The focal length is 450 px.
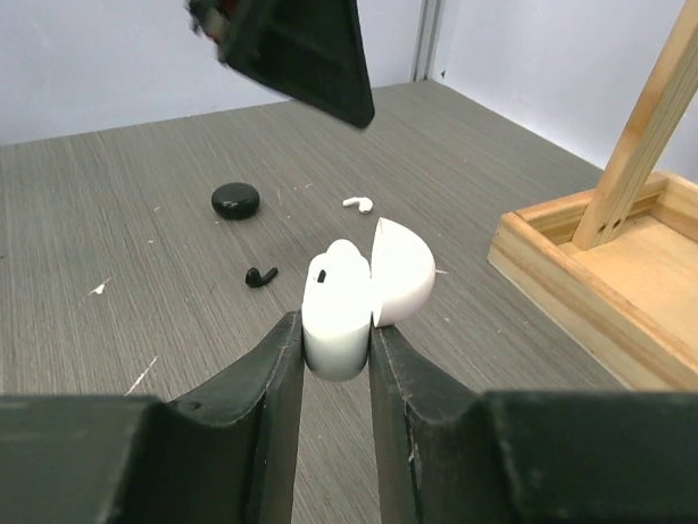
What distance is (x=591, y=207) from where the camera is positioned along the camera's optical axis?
419 millimetres

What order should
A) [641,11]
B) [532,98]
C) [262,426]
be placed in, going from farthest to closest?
1. [532,98]
2. [641,11]
3. [262,426]

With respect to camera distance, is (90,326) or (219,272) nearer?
(90,326)

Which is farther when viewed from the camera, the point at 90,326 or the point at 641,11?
the point at 641,11

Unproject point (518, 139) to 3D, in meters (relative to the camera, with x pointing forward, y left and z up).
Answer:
(0.642, -0.243, 0.175)

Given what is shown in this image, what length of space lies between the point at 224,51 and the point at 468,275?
11.55 inches

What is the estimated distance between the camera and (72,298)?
1.173 ft

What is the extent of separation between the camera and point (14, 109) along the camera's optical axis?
0.570 m

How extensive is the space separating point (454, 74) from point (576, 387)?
652 millimetres

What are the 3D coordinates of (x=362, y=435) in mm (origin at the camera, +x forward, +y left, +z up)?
(284, -8, -111)

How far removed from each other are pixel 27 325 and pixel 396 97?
1.995ft

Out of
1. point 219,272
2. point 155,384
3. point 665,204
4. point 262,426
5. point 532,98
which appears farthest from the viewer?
point 532,98

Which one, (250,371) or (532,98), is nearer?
(250,371)

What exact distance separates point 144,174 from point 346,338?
466 millimetres

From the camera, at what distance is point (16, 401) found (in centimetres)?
3.4

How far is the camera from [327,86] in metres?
0.217

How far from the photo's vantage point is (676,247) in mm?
453

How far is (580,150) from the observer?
0.638 m

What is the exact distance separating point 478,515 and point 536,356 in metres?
0.334

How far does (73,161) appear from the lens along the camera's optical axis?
522mm

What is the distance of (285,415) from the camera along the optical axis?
10.1 cm

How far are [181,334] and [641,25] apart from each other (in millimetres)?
614

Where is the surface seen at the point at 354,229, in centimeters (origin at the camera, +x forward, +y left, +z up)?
(45.3, -0.5, 3.3)
